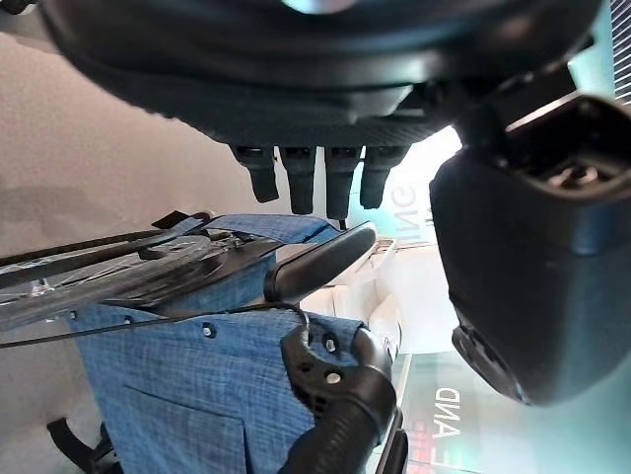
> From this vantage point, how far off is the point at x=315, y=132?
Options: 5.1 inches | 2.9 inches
2.9 inches
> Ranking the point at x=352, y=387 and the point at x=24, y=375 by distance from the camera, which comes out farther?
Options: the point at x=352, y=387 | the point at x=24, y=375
the point at x=24, y=375
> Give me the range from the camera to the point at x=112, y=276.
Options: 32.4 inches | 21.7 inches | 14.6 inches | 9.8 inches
14.6 inches
